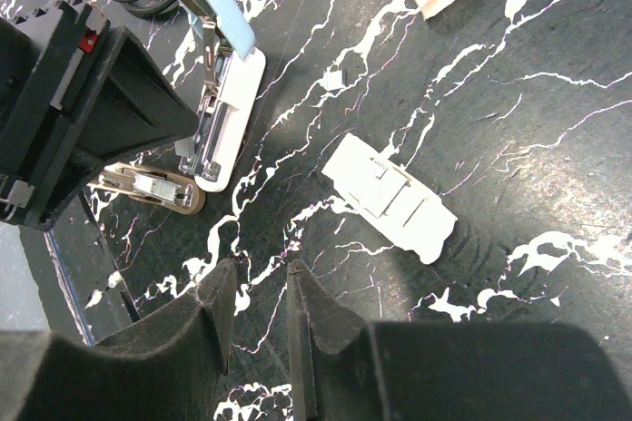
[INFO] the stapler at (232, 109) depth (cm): 27.2
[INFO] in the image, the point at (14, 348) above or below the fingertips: below
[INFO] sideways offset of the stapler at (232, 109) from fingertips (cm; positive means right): -2.3
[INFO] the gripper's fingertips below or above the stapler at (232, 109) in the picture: below
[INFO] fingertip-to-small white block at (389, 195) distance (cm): 9.9
